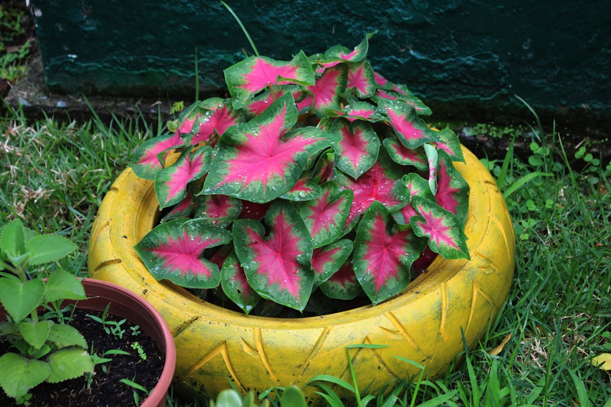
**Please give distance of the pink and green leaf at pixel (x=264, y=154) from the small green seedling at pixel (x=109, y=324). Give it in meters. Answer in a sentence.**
The actual distance between the pink and green leaf at pixel (x=264, y=154) and the small green seedling at pixel (x=109, y=324) is close to 0.32 metres.

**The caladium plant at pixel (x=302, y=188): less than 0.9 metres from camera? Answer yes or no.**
No

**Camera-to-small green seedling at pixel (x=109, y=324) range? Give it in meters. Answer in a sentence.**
The distance from the camera to the small green seedling at pixel (x=109, y=324) is 1.24 metres.

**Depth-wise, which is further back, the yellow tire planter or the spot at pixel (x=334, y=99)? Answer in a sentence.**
Between the yellow tire planter and the spot at pixel (x=334, y=99), the object deeper in the scene is the spot at pixel (x=334, y=99).

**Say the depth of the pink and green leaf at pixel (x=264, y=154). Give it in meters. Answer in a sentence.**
The camera sees the pink and green leaf at pixel (x=264, y=154) at a depth of 1.30 metres.

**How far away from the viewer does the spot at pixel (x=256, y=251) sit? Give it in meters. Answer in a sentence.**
Along the camera's viewing axis, the spot at pixel (x=256, y=251) is 1.30 metres out.

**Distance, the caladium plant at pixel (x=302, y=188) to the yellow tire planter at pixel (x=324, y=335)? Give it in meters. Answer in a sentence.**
As the crow flies, the caladium plant at pixel (x=302, y=188) to the yellow tire planter at pixel (x=324, y=335) is 0.22 metres.

